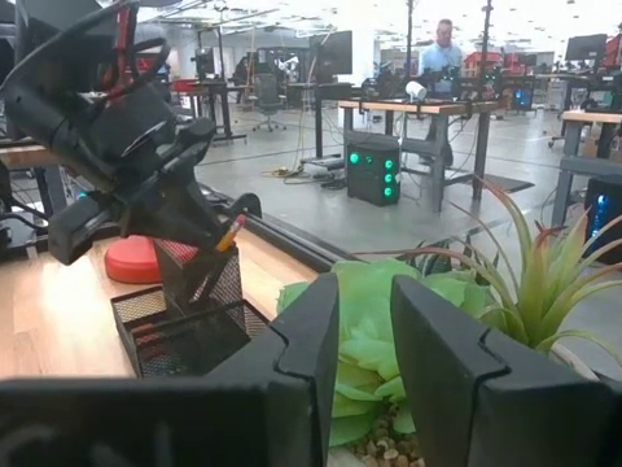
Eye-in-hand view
the pencil seen at <228, 236> camera depth (m): 0.4
pixel <246, 251> depth (from camera) (m): 0.7
depth reading for pixel <522, 280> (m): 0.2
distance from the pencil seen at <228, 236> to pixel <522, 280> (m): 0.3
3D distance between pixel <213, 46> and pixel <267, 101> (m): 0.8
pixel <382, 201> depth from viewpoint (m): 3.5
depth at pixel <213, 46> (m): 4.4
pixel <79, 203> observed depth (m): 0.3
